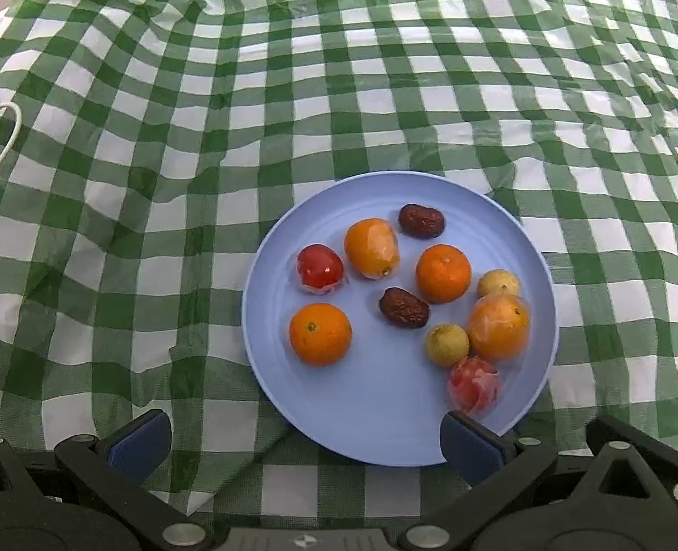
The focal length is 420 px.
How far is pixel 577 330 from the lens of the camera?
250 millimetres

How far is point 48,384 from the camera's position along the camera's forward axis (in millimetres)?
197

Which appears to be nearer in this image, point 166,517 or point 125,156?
point 166,517

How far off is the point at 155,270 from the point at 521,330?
0.831 ft

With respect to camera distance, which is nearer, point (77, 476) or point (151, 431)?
point (77, 476)

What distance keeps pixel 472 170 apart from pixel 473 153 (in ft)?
0.067

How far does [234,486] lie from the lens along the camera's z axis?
0.711 ft

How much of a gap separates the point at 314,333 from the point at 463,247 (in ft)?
0.406

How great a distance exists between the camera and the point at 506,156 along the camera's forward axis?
32.7cm

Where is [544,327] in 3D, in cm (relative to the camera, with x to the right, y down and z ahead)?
(12.9, 3.0, 23.5)

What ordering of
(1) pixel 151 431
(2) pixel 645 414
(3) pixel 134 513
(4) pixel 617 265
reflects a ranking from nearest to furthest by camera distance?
(3) pixel 134 513, (1) pixel 151 431, (2) pixel 645 414, (4) pixel 617 265

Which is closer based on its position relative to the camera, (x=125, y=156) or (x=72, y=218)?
(x=72, y=218)

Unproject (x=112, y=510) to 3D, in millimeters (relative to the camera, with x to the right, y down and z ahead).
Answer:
(-41, 43, 58)

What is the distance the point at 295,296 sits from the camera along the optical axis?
0.888 ft

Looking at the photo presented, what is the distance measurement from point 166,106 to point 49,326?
0.819 ft

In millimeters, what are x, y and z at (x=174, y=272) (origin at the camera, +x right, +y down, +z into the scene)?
(-120, -3, 287)

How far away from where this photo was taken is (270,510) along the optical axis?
21.3cm

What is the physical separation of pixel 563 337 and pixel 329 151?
0.233 m

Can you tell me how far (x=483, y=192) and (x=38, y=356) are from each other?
335 mm

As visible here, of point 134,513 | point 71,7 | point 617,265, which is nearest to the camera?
point 134,513

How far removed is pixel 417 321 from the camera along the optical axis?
25.1cm

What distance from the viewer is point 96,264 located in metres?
0.260

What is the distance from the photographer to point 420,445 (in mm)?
218
